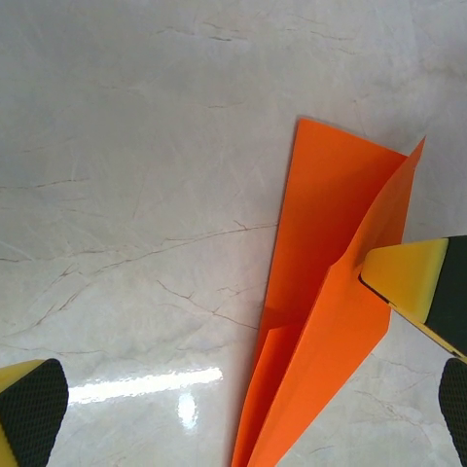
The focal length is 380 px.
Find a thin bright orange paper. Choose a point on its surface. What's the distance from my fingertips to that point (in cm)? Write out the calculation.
Where the fingertips would meet: pixel (251, 379), depth: about 9.3 cm
Thin bright orange paper: pixel (324, 321), depth: about 19.0 cm
Ahead = object depth - fingertip depth = 19.0 - 9.3 = 9.7 cm
Right of the fingertips: about 3.7 cm
Down from the fingertips: about 0.8 cm
Distance = sqrt(ahead^2 + right^2 + down^2) = sqrt(9.7^2 + 3.7^2 + 0.8^2) = 10.4 cm
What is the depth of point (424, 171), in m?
0.24
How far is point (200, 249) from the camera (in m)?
0.16
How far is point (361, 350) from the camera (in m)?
0.22
